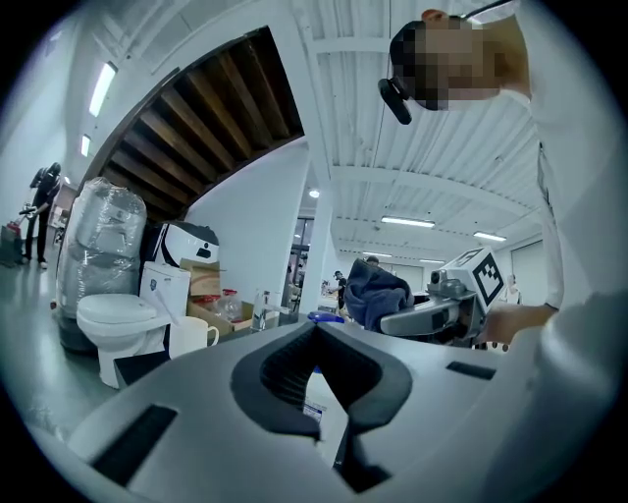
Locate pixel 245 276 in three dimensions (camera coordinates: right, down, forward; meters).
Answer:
(-0.656, 0.252, 1.359)

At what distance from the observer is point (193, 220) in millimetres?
1667

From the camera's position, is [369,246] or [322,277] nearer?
[322,277]

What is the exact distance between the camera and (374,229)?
3597mm

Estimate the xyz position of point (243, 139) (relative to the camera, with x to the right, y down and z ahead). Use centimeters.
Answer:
(-79.5, -127.1, 137.7)

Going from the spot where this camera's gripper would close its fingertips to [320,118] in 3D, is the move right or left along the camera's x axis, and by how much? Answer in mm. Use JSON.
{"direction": "right", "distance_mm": 66}

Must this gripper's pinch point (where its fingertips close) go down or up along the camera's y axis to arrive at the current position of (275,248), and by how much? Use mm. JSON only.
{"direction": "up", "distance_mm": 79}

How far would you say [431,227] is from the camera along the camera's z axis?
129.99 inches

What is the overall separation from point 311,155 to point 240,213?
116.0cm

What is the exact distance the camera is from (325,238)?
224.4cm

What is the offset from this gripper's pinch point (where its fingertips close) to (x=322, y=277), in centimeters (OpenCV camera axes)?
(12.5, 34.3, 205.3)

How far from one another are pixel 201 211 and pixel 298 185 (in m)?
1.34

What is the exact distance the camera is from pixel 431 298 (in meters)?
0.18

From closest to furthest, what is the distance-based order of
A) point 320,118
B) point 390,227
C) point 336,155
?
point 320,118 → point 336,155 → point 390,227

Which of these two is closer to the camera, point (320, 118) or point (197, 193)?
point (320, 118)

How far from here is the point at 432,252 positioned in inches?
152.95

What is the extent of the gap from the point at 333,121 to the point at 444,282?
2.02m

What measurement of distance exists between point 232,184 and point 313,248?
4.713 feet

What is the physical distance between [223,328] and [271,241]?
34.69 inches

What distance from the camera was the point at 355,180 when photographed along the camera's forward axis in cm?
216.1

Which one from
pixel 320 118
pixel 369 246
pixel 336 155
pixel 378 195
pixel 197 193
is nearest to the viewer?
pixel 320 118

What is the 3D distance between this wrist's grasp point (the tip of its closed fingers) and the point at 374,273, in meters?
0.12

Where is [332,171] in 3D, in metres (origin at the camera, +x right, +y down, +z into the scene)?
(0.288, -1.213, 2.099)

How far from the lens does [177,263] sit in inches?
36.18

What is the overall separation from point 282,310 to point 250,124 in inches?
70.83

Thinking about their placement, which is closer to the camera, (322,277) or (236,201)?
(236,201)

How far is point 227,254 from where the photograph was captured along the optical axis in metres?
1.44
